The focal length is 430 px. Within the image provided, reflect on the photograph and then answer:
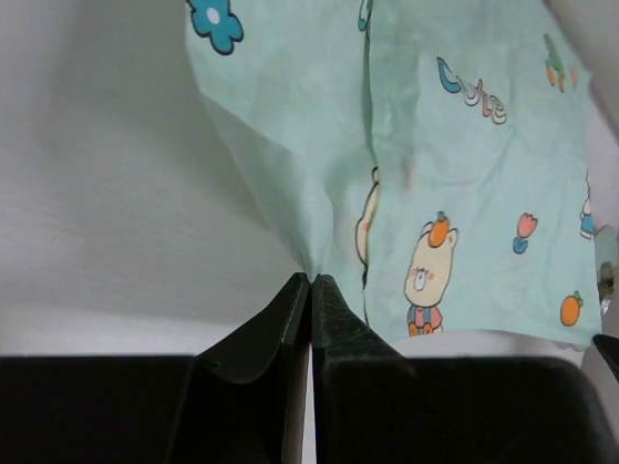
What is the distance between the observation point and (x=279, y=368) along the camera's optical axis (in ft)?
0.236

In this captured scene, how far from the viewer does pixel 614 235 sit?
694 millimetres

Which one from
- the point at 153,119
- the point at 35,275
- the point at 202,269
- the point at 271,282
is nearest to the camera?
the point at 35,275

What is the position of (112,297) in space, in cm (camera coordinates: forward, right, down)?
(21.7, -9.7, 3.2)

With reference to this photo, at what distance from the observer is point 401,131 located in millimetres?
280

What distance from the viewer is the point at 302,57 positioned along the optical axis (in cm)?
23.4

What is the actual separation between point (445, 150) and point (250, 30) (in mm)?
165

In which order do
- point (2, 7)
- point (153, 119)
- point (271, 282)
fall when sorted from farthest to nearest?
point (271, 282), point (153, 119), point (2, 7)

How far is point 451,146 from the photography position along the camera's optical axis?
316 mm

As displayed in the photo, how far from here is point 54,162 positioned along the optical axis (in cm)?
19.2

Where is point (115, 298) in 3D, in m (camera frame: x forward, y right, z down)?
(0.218, -0.096, 0.033)

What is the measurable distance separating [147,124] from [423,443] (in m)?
0.214

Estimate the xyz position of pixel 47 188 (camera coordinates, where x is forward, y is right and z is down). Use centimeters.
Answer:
(19.2, -11.4, -1.9)

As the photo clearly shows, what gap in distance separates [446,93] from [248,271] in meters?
0.190

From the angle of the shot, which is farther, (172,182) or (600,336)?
(600,336)

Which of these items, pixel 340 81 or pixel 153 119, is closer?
pixel 153 119

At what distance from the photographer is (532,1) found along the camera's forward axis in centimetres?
41.0

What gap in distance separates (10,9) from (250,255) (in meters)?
0.158

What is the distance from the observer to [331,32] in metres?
0.248

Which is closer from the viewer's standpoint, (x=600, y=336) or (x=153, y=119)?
(x=153, y=119)

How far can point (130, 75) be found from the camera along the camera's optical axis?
20.5 centimetres

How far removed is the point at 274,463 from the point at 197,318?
19.1 cm

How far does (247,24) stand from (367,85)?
83 millimetres
